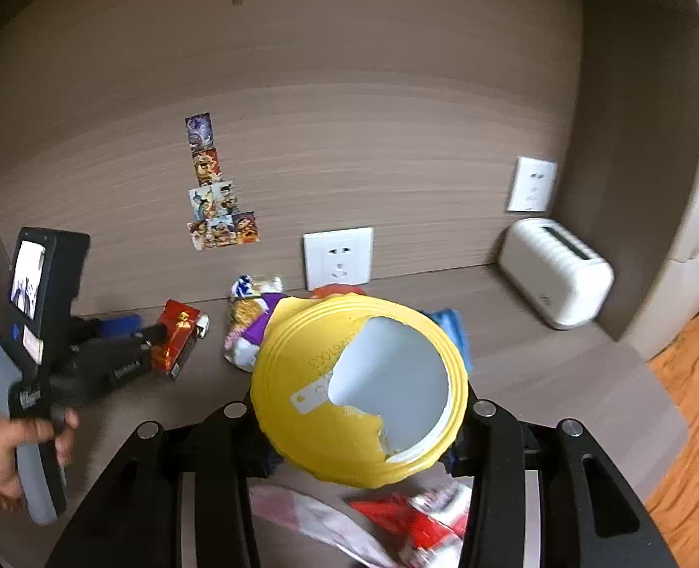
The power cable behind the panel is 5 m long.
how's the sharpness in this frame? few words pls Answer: Somewhat soft, slightly blurry
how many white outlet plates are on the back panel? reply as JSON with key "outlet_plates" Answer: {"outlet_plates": 2}
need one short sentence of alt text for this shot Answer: A black gripper holds a round yellow lid with a torn opening above a counter scattered with packets.
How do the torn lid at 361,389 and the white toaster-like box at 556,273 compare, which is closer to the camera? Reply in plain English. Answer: Looks like the torn lid.
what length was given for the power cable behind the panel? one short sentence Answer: The power cable is 5 m long.
